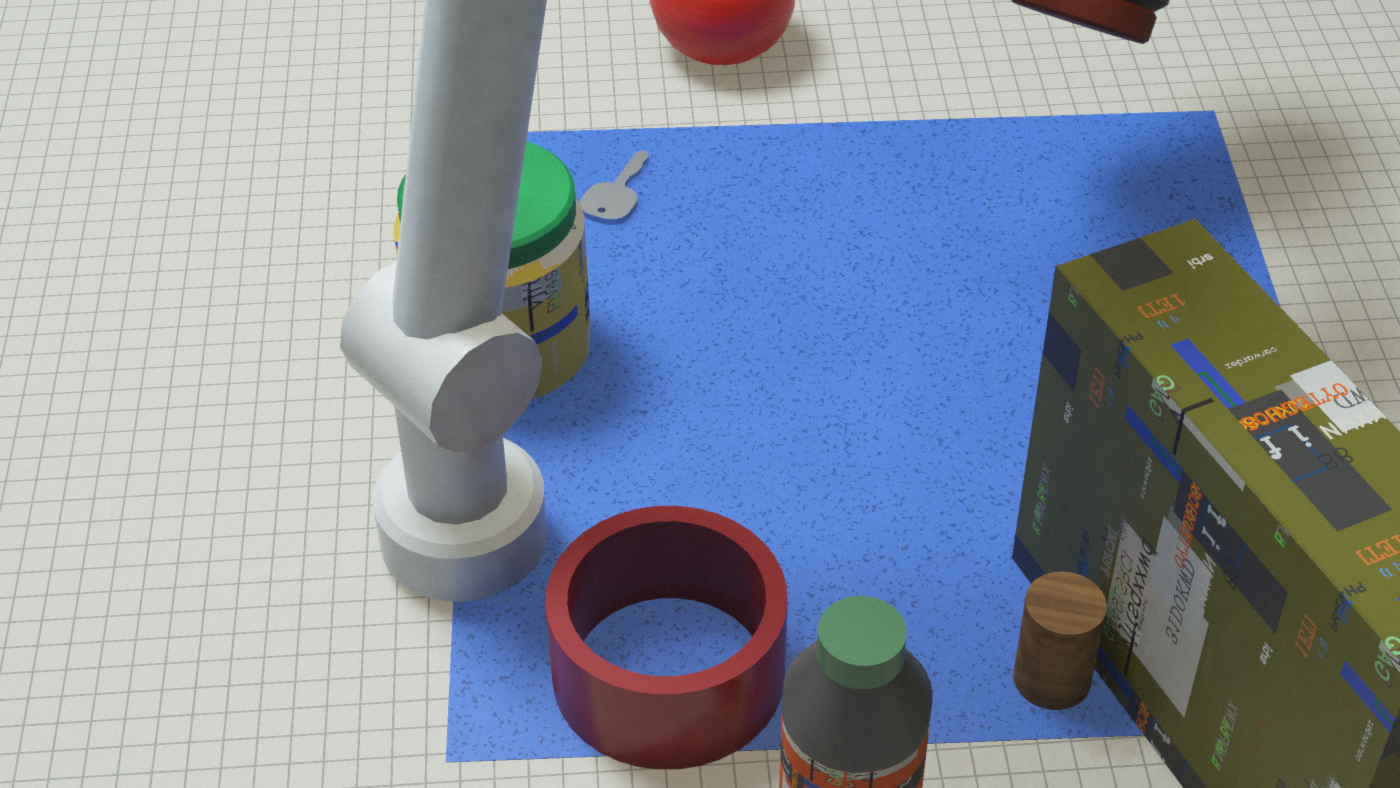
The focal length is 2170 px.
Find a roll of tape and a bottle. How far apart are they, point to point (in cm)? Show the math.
Roll of tape: at (667, 570), depth ~ 87.4 cm
Bottle: at (856, 703), depth ~ 73.4 cm
Difference across the image ~ 7.4 cm
Depth difference = 87.4 - 73.4 = 14.0 cm
Straight-line distance = sqrt(difference across the image**2 + depth difference**2) = sqrt(7.4**2 + 14.0**2) = 15.8 cm
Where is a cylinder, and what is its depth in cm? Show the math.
Location: (1059, 640)
Edges: (1049, 708), (1070, 572)
Size in the image = sqrt((1070 - 1049)**2 + (708 - 572)**2) = 138 px
Physical size ~ 5.5 cm
Distance from the camera = focal length * physical size / size in the image = 2170 * 5.5 / 138 = 86.5 cm
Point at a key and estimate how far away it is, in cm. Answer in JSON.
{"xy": [614, 195], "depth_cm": 105.9}
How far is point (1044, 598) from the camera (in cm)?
82.5
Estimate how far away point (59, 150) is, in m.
1.093
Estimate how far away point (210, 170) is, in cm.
108.1
